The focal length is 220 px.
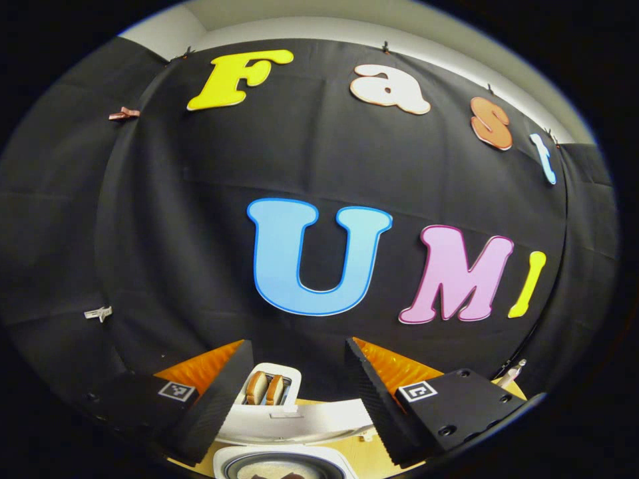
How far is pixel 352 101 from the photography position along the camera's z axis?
1.561 ft

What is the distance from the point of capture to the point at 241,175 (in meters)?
0.49

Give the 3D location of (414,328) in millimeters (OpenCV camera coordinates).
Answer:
(273, 277, 507)

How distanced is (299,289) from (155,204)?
18.93 inches

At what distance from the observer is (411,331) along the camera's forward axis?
1.664ft

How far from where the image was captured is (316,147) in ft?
1.60

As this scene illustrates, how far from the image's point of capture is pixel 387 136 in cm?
48.4

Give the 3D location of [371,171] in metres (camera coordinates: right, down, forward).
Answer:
(0.133, -0.192, 0.495)

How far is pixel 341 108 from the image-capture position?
0.48m

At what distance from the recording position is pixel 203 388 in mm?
66

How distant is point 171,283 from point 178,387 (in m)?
0.56

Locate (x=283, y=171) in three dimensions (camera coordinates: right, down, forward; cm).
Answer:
(-8.6, -19.1, 49.3)

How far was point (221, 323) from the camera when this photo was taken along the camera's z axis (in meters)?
0.50

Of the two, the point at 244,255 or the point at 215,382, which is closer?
the point at 215,382

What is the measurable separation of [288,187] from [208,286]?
1.187 feet

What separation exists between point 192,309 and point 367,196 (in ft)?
1.91

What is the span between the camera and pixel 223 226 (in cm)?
50.2

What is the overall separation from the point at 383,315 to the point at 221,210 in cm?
52.4

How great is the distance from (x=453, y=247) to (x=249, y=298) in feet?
1.86

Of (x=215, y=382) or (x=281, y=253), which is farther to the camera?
(x=281, y=253)
